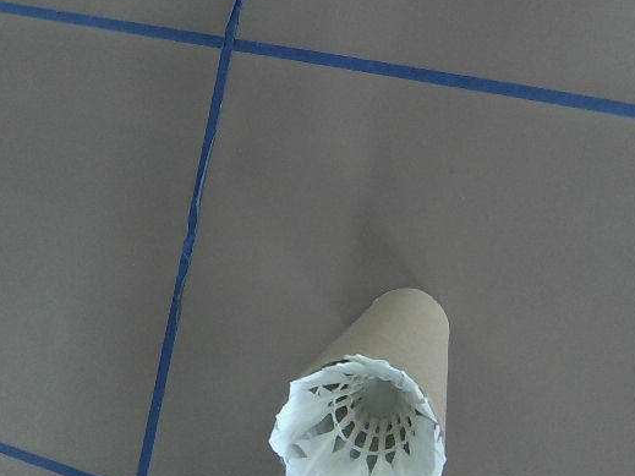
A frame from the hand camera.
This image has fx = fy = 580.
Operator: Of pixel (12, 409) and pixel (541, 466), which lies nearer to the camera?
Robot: Pixel (541, 466) is nearer.
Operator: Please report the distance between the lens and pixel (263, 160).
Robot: Looks like 43.3 cm.
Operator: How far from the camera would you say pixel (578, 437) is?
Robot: Its depth is about 39.1 cm.
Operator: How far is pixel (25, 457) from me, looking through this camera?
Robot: Somewhere near 48.6 cm.
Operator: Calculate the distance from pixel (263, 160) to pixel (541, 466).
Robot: Best guess: 29.5 cm.
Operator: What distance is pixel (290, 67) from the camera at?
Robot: 42.6 cm.
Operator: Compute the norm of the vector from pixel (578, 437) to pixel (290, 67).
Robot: About 33.2 cm, straight-line.
